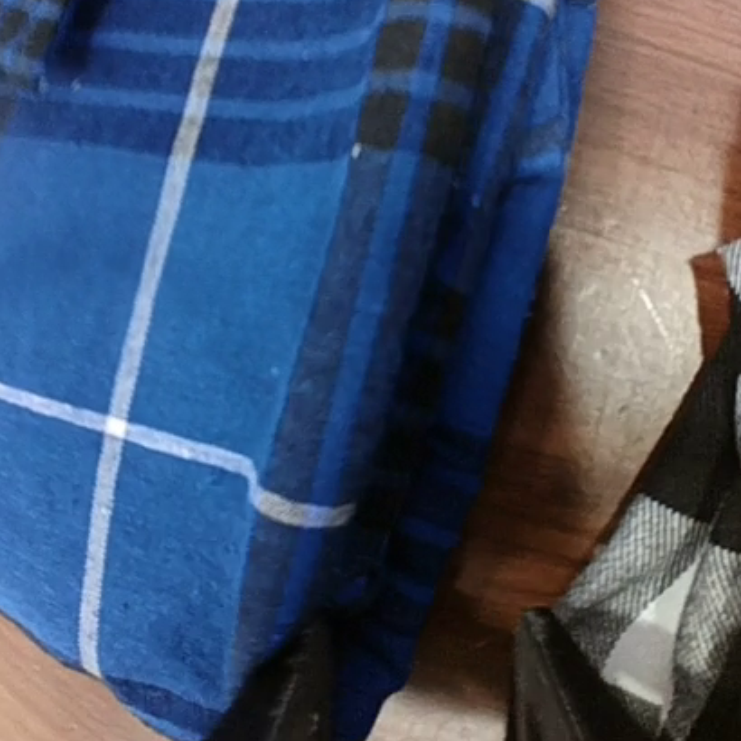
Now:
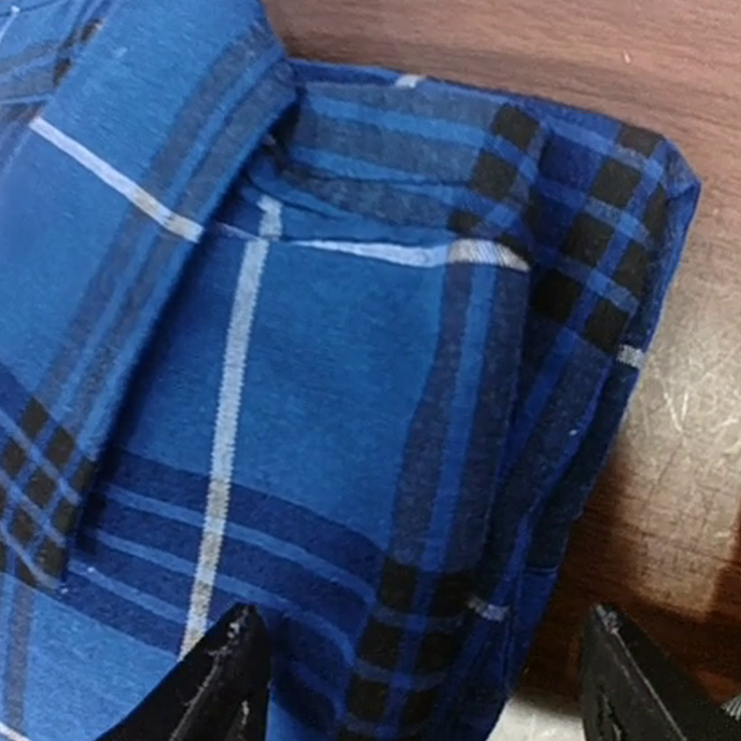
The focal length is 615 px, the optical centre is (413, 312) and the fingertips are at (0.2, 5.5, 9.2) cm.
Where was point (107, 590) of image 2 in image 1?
[92, 104]
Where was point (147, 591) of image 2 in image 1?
[141, 89]
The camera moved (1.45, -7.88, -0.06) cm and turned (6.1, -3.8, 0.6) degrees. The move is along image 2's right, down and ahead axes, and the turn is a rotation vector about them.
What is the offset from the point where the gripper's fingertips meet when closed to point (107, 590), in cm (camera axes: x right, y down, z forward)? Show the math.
In image 1: (92, 104)
Lens distortion: too large to triangulate
Depth ≈ 9.4 cm
Right of the camera ≈ -5.6 cm
Down from the camera ≈ 5.0 cm
From the fingertips = (right, down, depth) - fingertips = (-5.6, 5.0, 9.4) - (0.2, 5.5, 9.2) = (-5.8, -0.5, 0.2) cm
Between the fingers? no
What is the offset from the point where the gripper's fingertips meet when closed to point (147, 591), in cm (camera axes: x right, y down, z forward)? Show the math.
In image 1: (141, 89)
Lens distortion: too large to triangulate
Depth ≈ 9.3 cm
Right of the camera ≈ -4.7 cm
Down from the camera ≈ 4.9 cm
From the fingertips = (right, down, depth) - fingertips = (-4.7, 4.9, 9.3) - (0.2, 5.5, 9.2) = (-4.9, -0.6, 0.1) cm
Between the fingers? maybe
